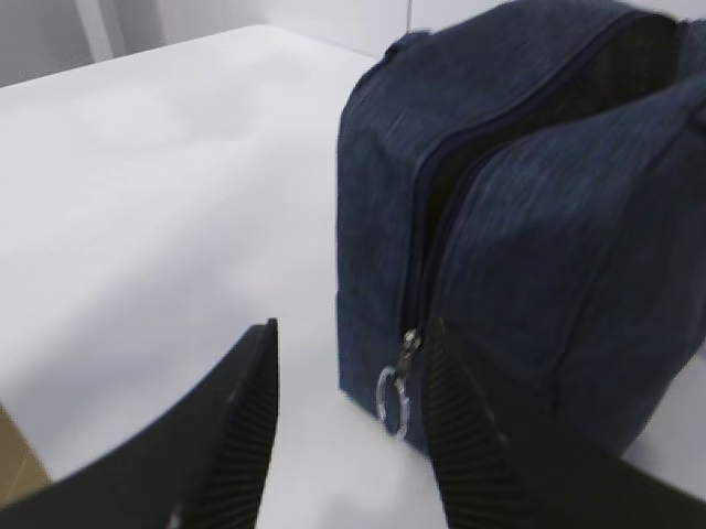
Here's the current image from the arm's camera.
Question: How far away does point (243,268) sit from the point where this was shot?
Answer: Point (243,268) sits 387 mm from the camera.

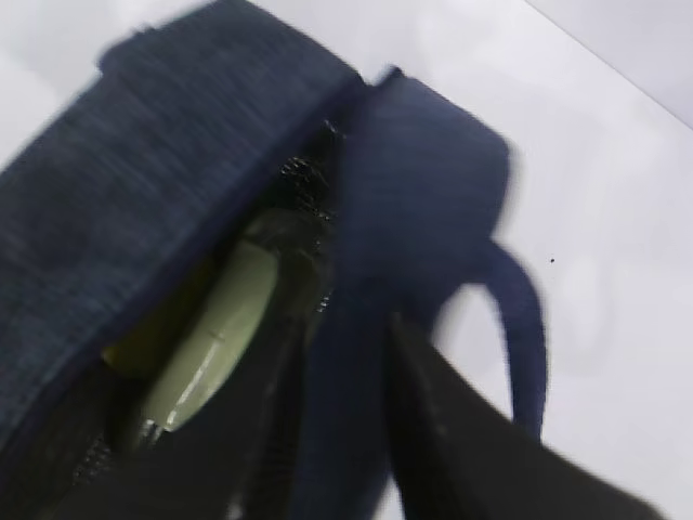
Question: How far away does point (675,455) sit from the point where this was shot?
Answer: Point (675,455) sits 401 mm from the camera.

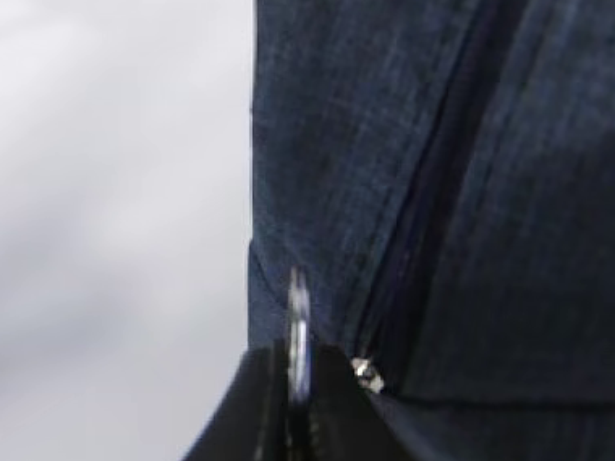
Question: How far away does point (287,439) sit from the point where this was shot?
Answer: Point (287,439) sits 103 mm from the camera.

